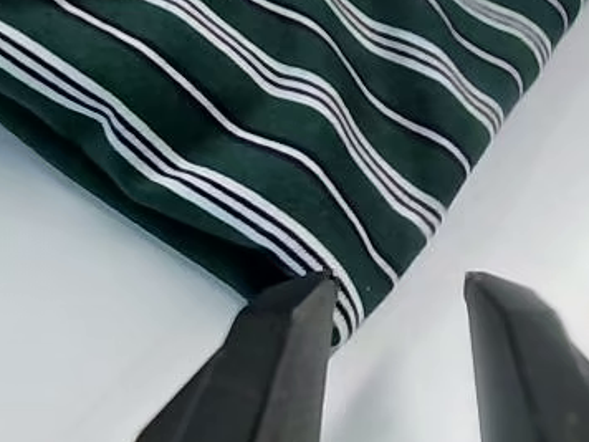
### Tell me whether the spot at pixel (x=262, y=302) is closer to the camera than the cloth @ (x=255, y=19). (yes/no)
yes

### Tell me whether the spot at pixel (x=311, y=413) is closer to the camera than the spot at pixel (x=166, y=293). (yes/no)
yes

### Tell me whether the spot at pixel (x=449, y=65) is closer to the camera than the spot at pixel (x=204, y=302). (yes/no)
no

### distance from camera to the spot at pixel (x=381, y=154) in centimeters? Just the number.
13.9

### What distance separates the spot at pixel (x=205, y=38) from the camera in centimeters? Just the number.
14.8

